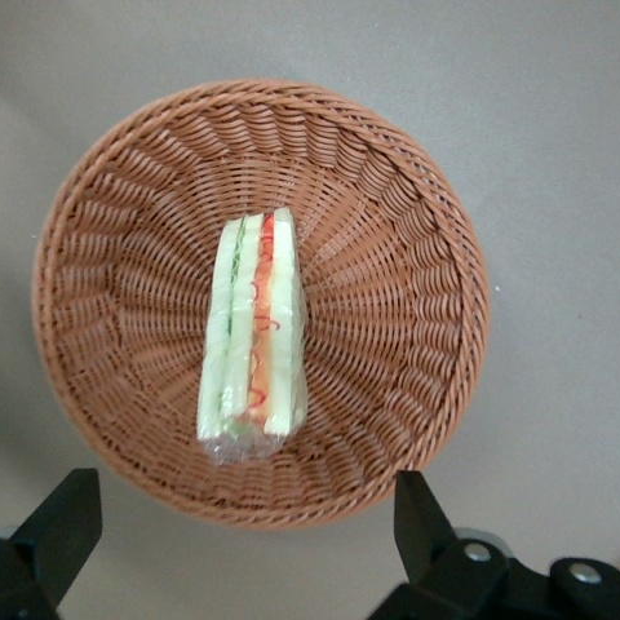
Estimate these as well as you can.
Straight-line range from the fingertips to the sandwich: 11.8 cm.
